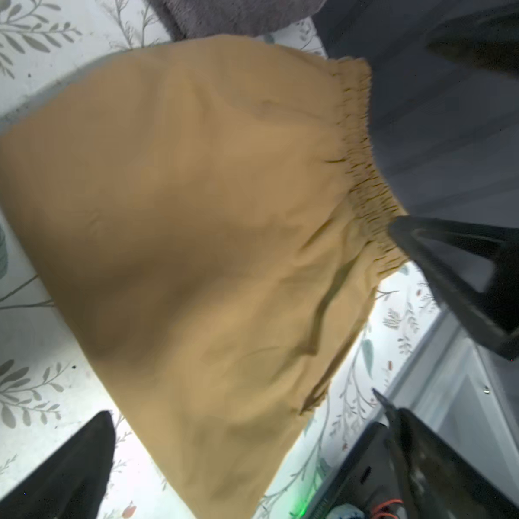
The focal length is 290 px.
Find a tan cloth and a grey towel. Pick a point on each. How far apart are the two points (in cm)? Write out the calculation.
Tan cloth: pixel (200, 208), depth: about 18.6 cm
Grey towel: pixel (192, 18), depth: about 19.6 cm
Gap in the image plane: about 12.1 cm
Depth gap = 19.6 - 18.6 = 1.0 cm
Straight-line distance = sqrt(gap in the image plane^2 + depth gap^2) = sqrt(12.1^2 + 1.0^2) = 12.1 cm
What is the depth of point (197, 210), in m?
0.184
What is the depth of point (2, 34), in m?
0.164
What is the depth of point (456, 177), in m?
0.326
